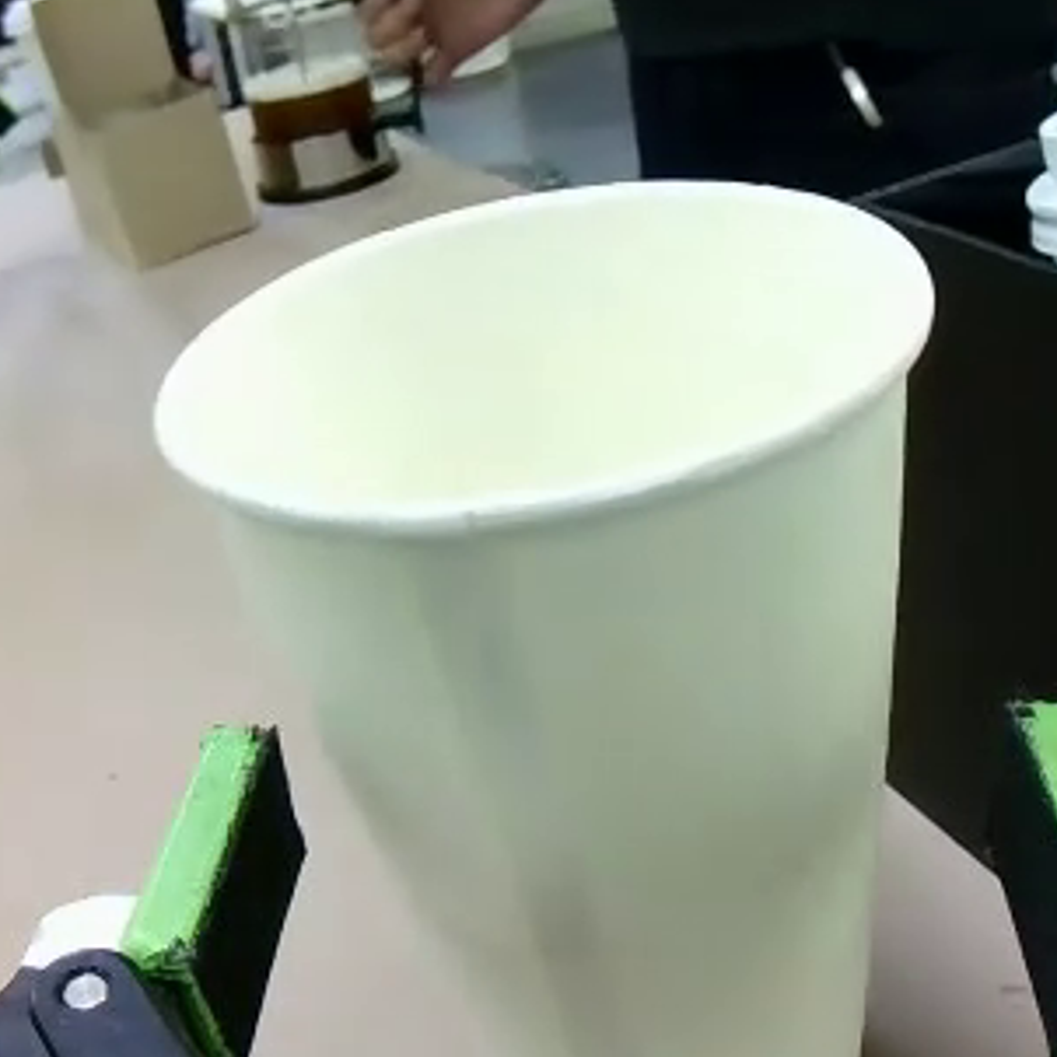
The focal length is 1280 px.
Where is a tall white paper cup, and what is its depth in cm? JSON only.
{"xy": [533, 442], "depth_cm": 17.0}
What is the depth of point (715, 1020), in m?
0.151
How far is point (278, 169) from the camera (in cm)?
81.2
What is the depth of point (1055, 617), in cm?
21.3
